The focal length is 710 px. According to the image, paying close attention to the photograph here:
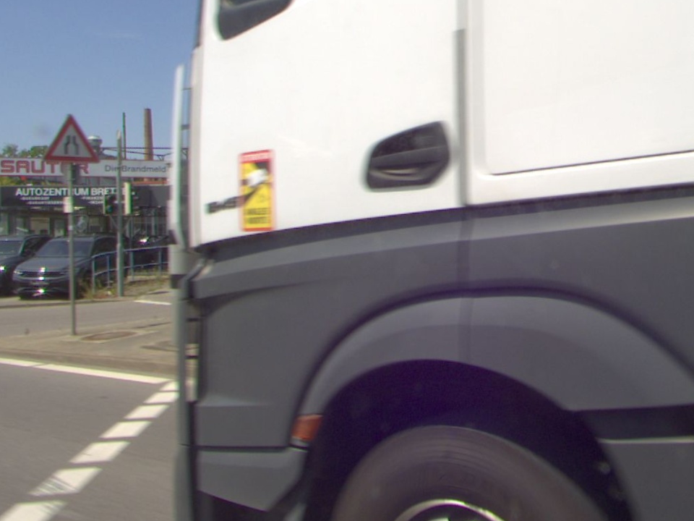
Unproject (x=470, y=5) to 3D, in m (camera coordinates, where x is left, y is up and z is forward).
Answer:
(-0.32, 0.64, 1.79)

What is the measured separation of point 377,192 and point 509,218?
1.51 ft

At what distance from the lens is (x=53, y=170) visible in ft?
99.0

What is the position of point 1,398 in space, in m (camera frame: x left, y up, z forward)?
(3.45, -1.34, 8.12)

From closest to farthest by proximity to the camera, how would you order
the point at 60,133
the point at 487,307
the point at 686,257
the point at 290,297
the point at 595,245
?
the point at 686,257 < the point at 595,245 < the point at 487,307 < the point at 290,297 < the point at 60,133

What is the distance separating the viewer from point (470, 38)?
70.3 inches

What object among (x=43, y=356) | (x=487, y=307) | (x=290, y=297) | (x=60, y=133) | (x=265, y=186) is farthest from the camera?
(x=60, y=133)

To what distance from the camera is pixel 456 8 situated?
1819mm

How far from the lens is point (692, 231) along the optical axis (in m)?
1.39

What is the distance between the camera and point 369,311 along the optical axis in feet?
6.69

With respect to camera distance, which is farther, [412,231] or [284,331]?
[284,331]

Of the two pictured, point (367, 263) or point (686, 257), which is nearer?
point (686, 257)

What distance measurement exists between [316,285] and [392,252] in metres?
0.28

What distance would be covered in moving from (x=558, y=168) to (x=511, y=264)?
0.84 ft

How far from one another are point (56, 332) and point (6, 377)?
147 inches

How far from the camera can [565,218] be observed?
65.1 inches

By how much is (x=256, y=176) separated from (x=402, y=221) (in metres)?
0.61

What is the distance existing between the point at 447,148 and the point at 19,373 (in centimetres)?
907

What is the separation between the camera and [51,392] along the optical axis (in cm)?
829

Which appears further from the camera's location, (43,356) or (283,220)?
(43,356)

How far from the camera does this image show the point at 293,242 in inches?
91.2

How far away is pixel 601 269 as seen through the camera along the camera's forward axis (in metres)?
1.54

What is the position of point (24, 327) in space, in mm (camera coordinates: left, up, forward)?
(5984, -1198, 14982)
